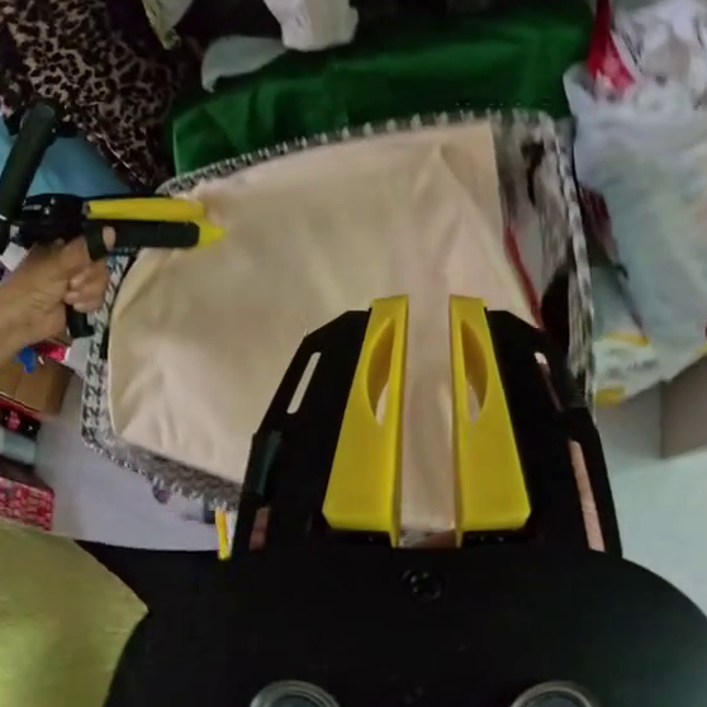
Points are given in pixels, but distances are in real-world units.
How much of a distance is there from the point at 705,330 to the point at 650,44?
0.452 metres

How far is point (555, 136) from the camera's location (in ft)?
0.738

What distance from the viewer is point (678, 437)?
55.0 centimetres

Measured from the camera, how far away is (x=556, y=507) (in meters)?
0.057

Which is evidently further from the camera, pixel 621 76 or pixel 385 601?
pixel 621 76

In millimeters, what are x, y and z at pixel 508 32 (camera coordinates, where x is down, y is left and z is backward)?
(-335, -144, -246)

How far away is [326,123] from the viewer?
0.385m

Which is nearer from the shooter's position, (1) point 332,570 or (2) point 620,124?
(1) point 332,570

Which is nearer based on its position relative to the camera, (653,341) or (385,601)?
(385,601)

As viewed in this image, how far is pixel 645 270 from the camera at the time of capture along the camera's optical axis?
1.188ft

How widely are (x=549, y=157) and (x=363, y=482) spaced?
1.003ft

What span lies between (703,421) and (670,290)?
0.364 metres

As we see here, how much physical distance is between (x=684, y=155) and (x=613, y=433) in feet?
2.115

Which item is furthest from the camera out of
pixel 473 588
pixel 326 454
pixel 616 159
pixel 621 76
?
pixel 616 159

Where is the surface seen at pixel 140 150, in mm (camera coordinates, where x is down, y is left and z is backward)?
(-340, 402, -518)

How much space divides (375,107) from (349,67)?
57mm

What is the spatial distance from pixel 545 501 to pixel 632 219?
1.447 feet

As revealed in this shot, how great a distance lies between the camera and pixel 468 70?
0.936 ft

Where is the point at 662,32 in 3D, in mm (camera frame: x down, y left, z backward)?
(-327, -294, -163)

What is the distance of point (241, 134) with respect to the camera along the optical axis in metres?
0.426

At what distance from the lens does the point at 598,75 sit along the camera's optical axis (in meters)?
0.235

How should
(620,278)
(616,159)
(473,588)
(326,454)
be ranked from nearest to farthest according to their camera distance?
(473,588) < (326,454) < (616,159) < (620,278)

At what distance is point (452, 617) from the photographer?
0.043m
